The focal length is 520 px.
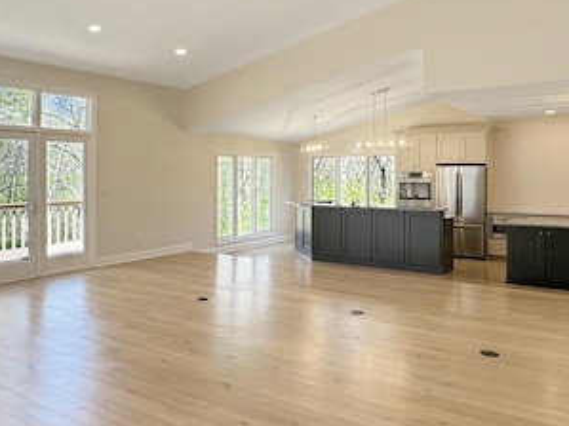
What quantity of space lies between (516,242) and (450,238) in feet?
3.81

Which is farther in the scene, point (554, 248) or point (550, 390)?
point (554, 248)

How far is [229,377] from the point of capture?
3.74m

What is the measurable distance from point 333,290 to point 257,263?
2325 millimetres

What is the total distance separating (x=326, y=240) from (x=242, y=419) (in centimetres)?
627

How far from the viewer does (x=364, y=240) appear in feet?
29.0

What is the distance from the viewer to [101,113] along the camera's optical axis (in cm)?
804

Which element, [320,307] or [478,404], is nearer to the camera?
[478,404]

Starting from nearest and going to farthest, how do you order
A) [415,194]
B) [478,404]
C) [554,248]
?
[478,404] < [554,248] < [415,194]

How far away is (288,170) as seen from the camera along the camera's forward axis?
13.1m

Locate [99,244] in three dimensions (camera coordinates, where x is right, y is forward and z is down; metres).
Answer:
(-2.98, 8.13, 0.51)

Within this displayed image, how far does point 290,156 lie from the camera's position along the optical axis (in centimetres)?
1314

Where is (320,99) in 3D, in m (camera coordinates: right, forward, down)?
(0.57, 8.97, -1.92)

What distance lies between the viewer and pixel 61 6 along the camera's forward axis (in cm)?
533

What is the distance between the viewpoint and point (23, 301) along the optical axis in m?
5.83

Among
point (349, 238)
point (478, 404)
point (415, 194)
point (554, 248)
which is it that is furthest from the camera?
point (415, 194)

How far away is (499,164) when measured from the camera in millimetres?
10122

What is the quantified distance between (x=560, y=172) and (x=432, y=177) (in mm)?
2096

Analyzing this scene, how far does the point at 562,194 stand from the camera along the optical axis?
955 cm

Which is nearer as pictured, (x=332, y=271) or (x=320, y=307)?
(x=320, y=307)

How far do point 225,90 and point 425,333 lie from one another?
5.48m

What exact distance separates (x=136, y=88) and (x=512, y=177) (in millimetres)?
6941

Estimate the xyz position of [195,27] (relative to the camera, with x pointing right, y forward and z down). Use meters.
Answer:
(-1.14, 6.46, -2.32)
